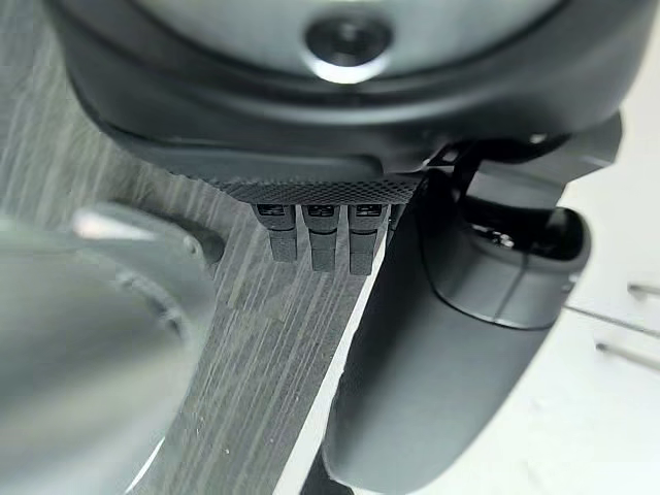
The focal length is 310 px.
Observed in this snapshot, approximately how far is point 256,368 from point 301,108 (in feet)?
2.236

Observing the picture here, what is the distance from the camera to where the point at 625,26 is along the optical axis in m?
0.039

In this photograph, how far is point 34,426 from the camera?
0.099 m

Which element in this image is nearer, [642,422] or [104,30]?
[104,30]

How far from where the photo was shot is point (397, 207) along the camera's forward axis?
0.124m

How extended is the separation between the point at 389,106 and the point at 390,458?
0.075 metres

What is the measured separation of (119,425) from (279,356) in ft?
1.844

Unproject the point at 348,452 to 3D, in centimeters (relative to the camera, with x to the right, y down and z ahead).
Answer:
(0.1, 4.8, 7.8)

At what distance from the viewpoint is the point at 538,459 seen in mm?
299

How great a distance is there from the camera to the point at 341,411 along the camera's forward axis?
0.079m

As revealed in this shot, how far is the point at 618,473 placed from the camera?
0.813ft

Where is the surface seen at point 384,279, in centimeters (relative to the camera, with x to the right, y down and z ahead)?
(0.8, 0.4, 6.3)

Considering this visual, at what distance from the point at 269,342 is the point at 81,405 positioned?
55.6 cm

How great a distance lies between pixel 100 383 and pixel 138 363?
0.018 meters

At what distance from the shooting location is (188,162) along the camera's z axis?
0.064 meters

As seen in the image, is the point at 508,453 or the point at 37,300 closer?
the point at 37,300

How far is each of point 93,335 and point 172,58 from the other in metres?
0.134

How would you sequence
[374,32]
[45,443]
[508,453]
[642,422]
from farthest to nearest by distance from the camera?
1. [508,453]
2. [642,422]
3. [45,443]
4. [374,32]

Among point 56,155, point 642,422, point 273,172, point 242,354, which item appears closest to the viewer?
point 273,172

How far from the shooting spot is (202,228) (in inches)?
21.88

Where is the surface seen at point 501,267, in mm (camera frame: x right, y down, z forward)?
(25, 1, 49)

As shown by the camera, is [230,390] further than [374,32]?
Yes

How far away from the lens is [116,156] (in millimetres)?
491
